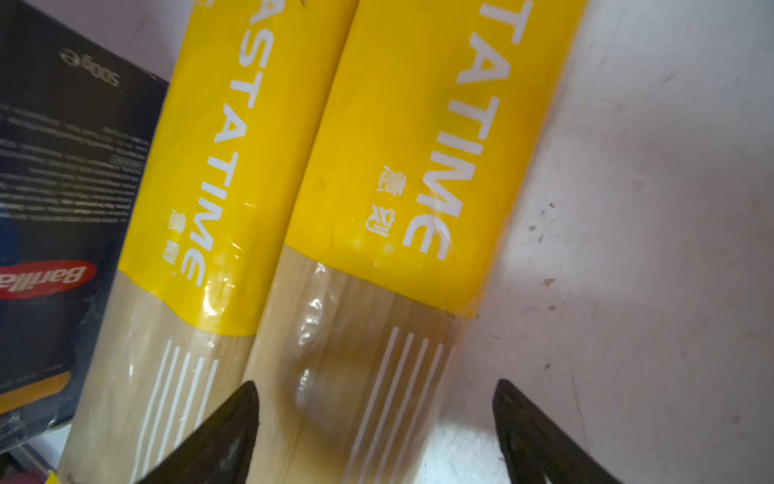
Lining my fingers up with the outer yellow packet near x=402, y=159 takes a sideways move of 12 mm to the right.
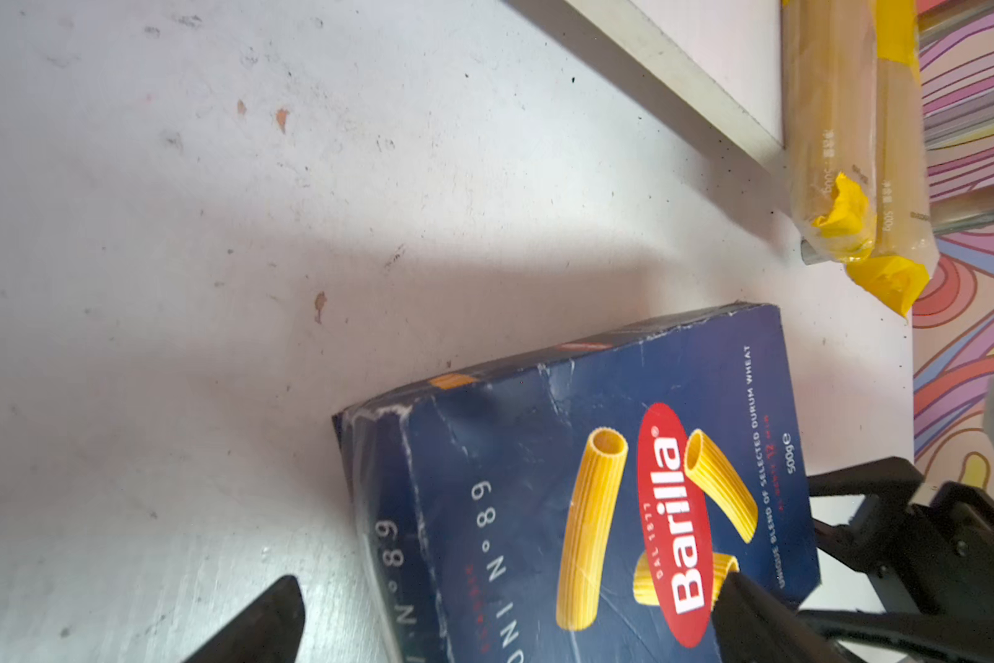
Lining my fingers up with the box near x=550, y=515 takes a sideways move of 14 mm to the right.
